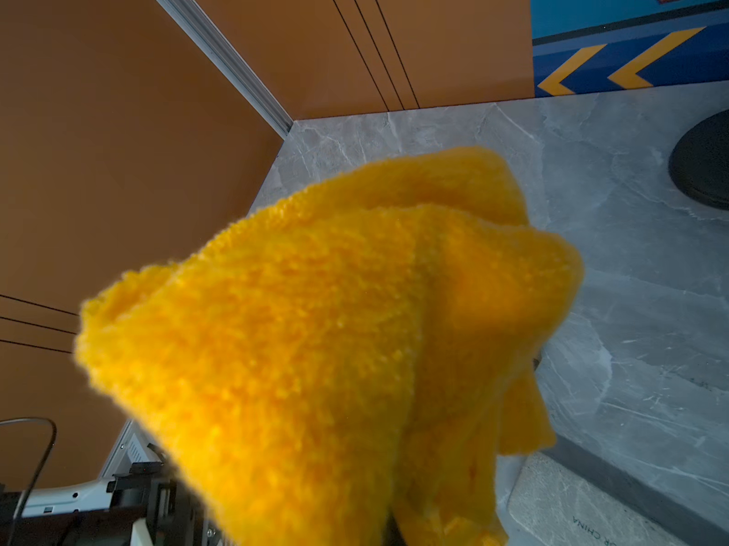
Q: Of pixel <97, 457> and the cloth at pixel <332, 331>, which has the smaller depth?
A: cloth at pixel <332, 331>
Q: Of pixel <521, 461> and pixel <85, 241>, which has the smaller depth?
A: pixel <521, 461>
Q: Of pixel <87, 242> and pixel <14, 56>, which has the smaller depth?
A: pixel <14, 56>
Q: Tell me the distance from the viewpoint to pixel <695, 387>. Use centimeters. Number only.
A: 31
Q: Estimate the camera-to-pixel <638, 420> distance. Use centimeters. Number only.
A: 32
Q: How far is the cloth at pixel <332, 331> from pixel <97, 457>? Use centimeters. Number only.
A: 97
